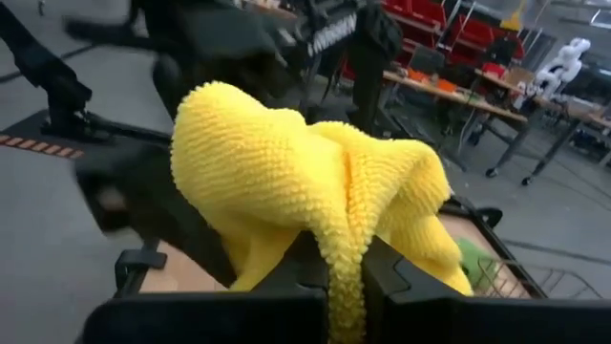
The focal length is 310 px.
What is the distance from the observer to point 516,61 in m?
3.909

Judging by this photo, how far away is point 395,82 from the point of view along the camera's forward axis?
2805 millimetres

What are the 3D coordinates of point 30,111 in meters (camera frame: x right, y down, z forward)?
(-1.707, -0.380, 1.880)

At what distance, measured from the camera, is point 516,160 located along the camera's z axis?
3696 millimetres

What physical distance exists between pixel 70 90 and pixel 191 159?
622 mm

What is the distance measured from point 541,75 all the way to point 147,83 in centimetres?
365.9

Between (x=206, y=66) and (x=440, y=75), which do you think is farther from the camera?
(x=440, y=75)

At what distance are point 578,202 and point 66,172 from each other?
465.5 cm

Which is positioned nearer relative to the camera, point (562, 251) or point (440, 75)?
point (562, 251)

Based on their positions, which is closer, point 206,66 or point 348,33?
point 206,66

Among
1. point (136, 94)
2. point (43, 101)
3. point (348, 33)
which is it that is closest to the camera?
point (348, 33)

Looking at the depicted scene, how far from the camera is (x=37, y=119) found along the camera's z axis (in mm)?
1835

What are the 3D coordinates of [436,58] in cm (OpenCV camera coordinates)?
(141.3, -125.3, 336.9)

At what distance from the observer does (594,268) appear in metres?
2.401

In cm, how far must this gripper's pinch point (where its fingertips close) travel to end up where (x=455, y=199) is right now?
83.0

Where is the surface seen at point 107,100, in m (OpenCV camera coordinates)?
(-1.449, -0.523, 2.215)

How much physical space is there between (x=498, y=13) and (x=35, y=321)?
16.938 feet

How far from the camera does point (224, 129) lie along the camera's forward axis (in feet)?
0.282

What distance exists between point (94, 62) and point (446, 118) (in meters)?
3.728

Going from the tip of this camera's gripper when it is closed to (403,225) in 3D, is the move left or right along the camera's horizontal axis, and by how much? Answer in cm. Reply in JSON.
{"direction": "right", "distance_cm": 2.0}

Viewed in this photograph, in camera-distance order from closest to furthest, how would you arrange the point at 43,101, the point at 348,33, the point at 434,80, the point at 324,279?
the point at 324,279 → the point at 348,33 → the point at 43,101 → the point at 434,80

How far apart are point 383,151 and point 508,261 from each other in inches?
26.99

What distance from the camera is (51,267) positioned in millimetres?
1179

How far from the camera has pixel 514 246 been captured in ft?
7.564

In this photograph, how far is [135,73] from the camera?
271.5cm

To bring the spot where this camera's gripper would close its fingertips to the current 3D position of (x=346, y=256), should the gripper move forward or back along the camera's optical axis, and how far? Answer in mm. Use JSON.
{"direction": "back", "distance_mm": 34}

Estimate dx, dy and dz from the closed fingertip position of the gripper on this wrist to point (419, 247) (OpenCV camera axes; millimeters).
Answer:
(26, 6, -9)
